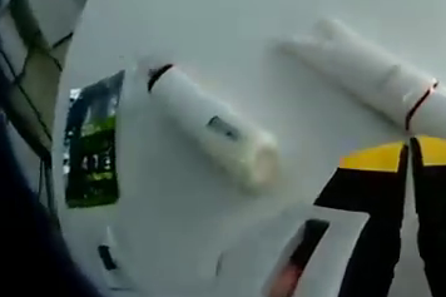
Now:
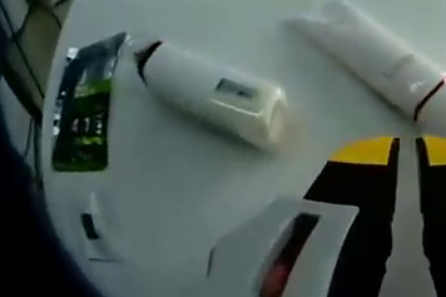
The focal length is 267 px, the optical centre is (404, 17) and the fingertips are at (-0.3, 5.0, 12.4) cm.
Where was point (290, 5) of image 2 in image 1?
[278, 29]
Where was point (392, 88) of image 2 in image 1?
[382, 100]
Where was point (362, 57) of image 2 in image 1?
[352, 72]
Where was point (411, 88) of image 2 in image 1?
[402, 99]
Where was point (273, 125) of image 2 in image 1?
[259, 166]
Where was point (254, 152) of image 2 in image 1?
[244, 190]
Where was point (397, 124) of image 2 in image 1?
[390, 134]
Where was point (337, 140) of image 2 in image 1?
[335, 155]
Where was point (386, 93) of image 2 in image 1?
[377, 106]
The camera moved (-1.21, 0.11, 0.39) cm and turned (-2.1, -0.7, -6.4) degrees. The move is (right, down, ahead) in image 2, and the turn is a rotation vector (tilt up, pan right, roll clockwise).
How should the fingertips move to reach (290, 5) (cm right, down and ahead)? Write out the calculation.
Same point in image 1: (278, 29)
Lens distortion: too large to triangulate
Depth ~ 26.2 cm
Right of the camera ~ -12.0 cm
Down from the camera ~ -1.2 cm
Offset = (right, down, depth) - fingertips = (-12.0, -1.2, 26.2) - (-0.3, 5.0, 12.4) = (-11.7, -6.2, 13.8) cm
Between the fingers? no
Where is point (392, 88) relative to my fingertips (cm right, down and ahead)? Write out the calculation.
Same point in image 1: (382, 100)
Lens distortion: too large to triangulate
Depth ~ 18.7 cm
Right of the camera = (x - centre x) * depth / focal length = (392 - 404) * 18.7 / 267 = -0.8 cm
Down from the camera = (y - centre y) * depth / focal length = (88 - 17) * 18.7 / 267 = 5.0 cm
Offset = (right, down, depth) - fingertips = (-0.8, 5.0, 18.7) - (-0.3, 5.0, 12.4) = (-0.5, 0.0, 6.3) cm
Between the fingers? no
